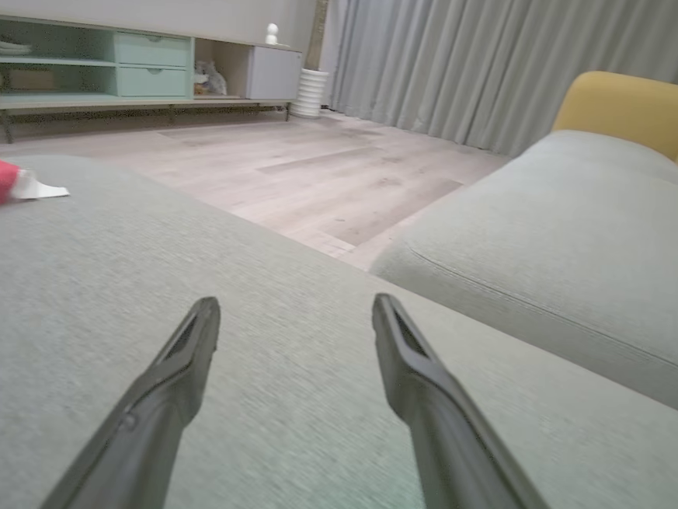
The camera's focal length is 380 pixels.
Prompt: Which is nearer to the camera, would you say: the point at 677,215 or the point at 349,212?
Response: point at 677,215

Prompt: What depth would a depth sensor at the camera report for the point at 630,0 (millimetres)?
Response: 2696

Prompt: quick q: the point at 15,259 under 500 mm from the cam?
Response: yes

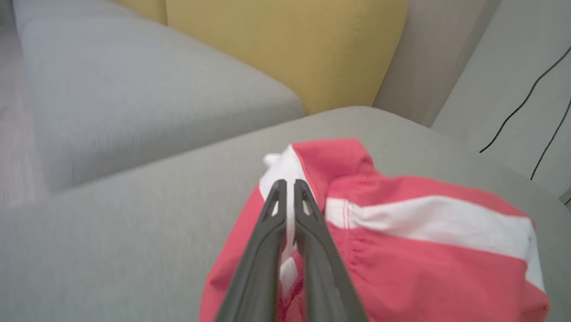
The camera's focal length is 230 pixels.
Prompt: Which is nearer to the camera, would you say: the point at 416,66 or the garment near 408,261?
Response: garment near 408,261

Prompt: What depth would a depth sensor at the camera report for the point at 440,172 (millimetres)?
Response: 339

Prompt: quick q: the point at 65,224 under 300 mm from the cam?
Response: yes

